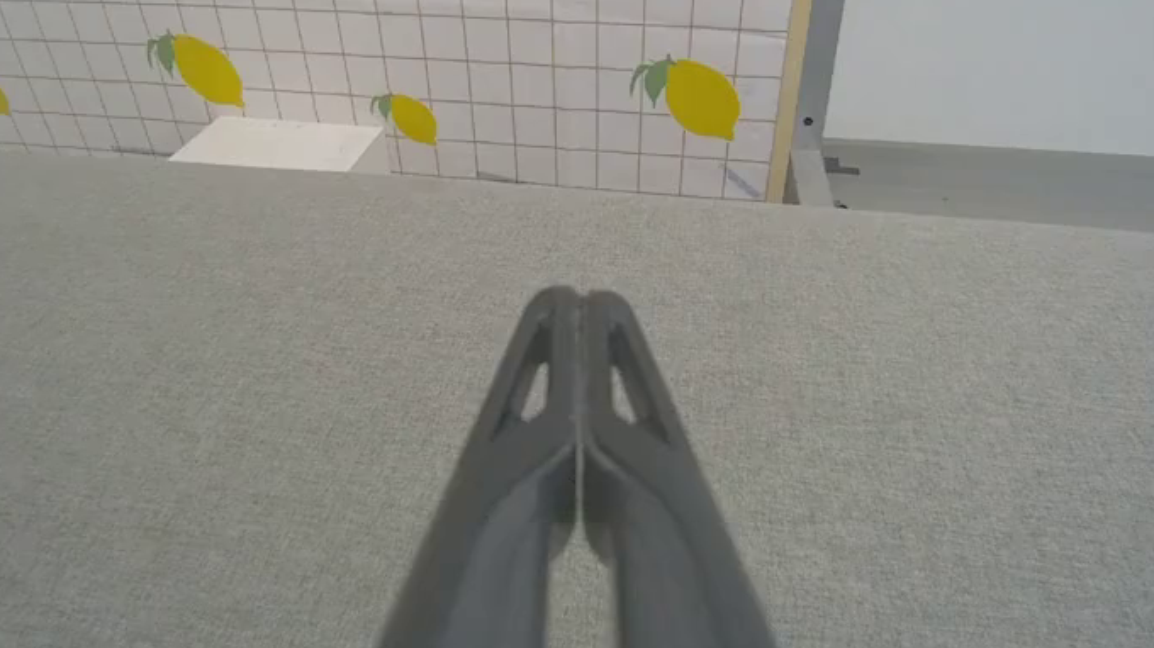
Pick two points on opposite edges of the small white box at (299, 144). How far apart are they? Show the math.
Physical span ≈ 23.5 cm
Endpoints: (193, 138), (381, 150)
Span in pixels = √((381 - 193)² + (150 - 138)²) = 188 px
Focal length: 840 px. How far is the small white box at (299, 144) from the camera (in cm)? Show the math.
Distance = focal length · physical span / span in pixels = 840 · 23.5 / 188 = 105.0 cm
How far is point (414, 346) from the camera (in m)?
0.329
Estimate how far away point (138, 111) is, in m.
1.071
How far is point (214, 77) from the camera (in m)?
1.018
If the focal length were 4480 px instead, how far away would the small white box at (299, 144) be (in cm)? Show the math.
Distance = focal length · physical span / span in pixels = 4480 · 23.5 / 188 = 560.0 cm
